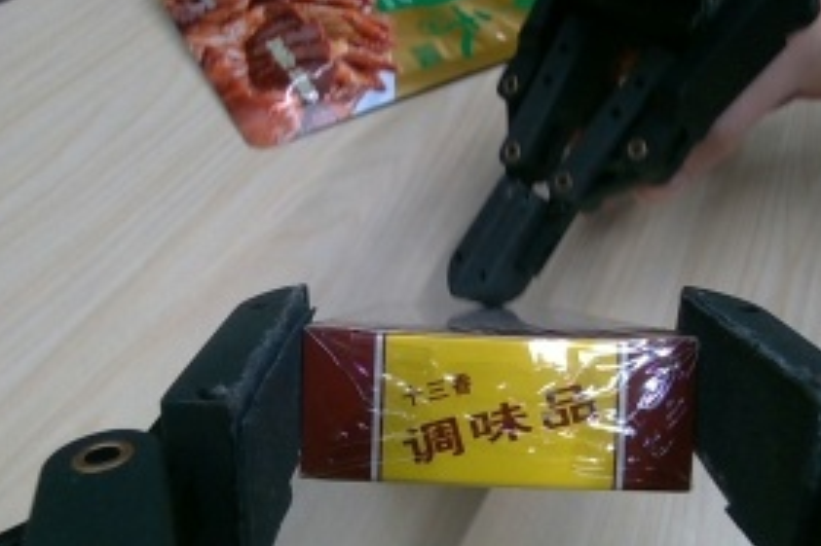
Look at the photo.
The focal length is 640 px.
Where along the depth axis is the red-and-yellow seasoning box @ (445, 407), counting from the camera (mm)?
around 87 mm
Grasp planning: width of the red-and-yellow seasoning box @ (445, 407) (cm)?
around 2.1 cm
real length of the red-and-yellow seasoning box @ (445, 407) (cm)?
around 5.3 cm
